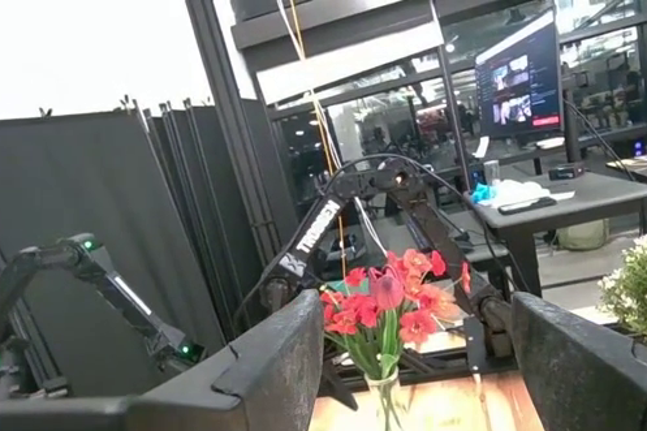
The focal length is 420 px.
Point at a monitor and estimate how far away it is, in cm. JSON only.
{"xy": [516, 67], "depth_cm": 128.1}
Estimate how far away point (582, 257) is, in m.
3.296
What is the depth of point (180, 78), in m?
2.680
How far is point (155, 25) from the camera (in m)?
2.638
